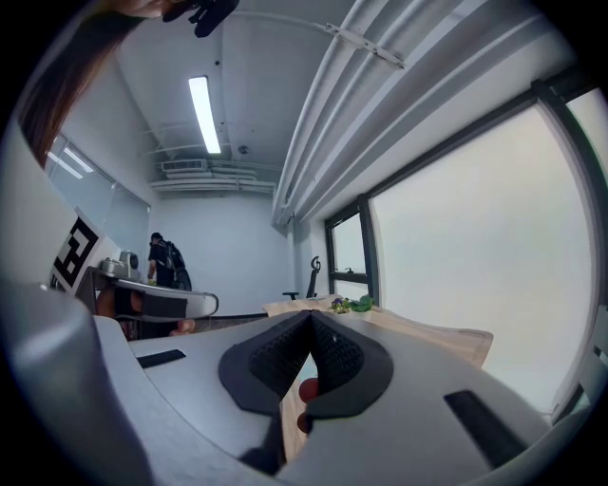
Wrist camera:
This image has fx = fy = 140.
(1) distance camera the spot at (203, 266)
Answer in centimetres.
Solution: It's 252.1 cm away.
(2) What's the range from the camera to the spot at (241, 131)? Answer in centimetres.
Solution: The camera is 191.7 cm from the spot at (241, 131).
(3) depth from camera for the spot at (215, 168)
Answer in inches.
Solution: I'd estimate 95.2 in.
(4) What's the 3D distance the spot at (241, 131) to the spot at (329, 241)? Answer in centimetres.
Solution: About 238.7 cm, straight-line.
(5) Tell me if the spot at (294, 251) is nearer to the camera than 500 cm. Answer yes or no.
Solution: yes
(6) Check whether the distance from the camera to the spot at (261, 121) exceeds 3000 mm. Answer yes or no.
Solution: no
